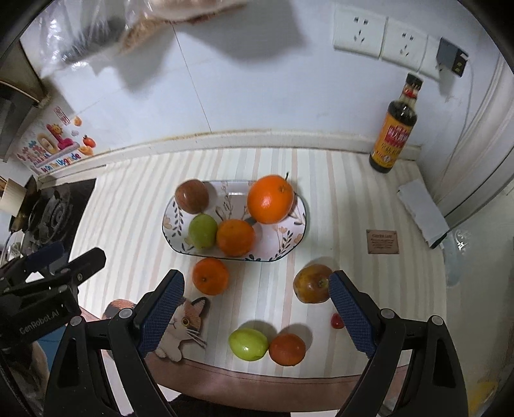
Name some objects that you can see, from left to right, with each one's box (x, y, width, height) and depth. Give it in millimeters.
floral oval plate: [162, 181, 144, 81], 393 mm
large orange fruit: [192, 258, 37, 37], 289 mm
large orange fruit: [216, 219, 39, 38], 303 mm
large orange fruit: [247, 175, 48, 49], 307 mm
reddish brown fruit: [269, 334, 37, 32], 230 mm
brown pear: [293, 264, 40, 39], 261 mm
soy sauce bottle: [369, 73, 54, 100], 253 mm

